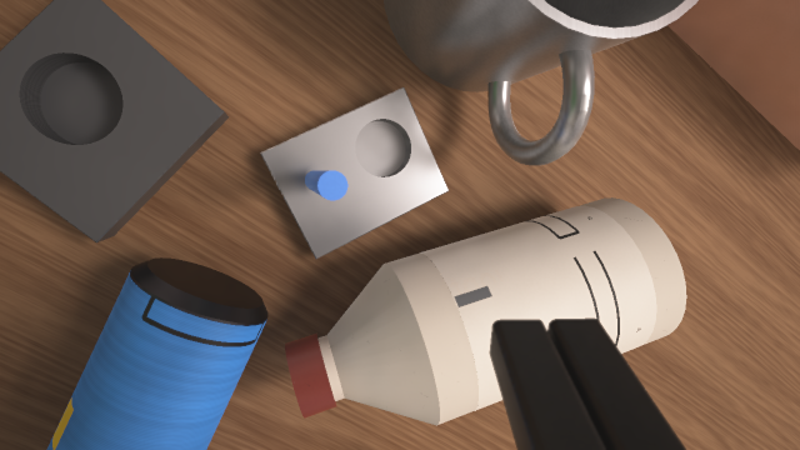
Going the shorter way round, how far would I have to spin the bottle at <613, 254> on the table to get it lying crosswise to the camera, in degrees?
14°.

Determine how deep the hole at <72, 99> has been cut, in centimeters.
1.5 centimeters.

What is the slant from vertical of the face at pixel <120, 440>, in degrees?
83°.

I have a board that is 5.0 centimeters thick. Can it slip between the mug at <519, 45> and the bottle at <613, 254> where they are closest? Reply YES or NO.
NO.

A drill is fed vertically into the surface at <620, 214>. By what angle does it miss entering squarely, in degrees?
64°.

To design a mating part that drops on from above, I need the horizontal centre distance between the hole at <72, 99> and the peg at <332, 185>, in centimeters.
9.2 centimeters.

